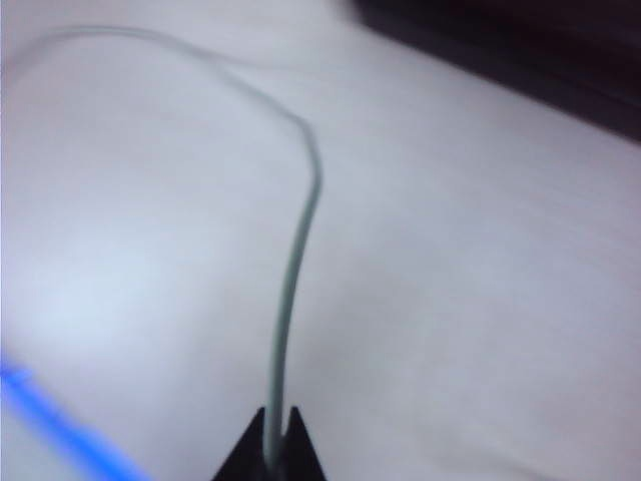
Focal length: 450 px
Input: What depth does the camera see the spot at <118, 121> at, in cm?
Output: 30.6
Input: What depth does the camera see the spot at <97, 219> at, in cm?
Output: 32.0
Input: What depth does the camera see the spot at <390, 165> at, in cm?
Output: 24.0
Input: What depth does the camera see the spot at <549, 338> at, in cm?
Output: 21.7
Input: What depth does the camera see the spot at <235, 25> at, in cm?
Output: 26.7
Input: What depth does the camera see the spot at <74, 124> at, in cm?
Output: 32.1
